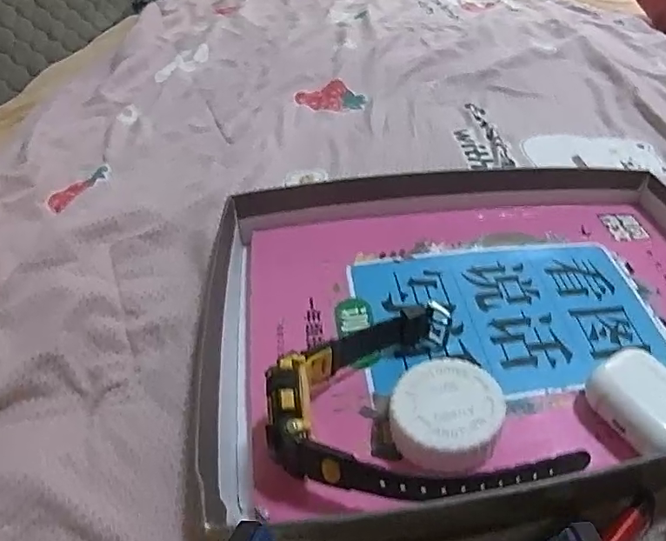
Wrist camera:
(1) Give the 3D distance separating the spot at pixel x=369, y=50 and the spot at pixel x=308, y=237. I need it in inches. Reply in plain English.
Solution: It's about 15.1 inches.
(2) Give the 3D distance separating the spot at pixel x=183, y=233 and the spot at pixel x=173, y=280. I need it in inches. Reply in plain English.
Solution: It's about 1.9 inches.
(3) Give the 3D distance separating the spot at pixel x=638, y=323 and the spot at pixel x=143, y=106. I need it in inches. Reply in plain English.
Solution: It's about 20.6 inches.
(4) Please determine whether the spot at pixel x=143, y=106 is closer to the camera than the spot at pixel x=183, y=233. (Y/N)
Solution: N.
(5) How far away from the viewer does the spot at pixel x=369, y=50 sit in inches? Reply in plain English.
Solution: Looks like 24.7 inches.
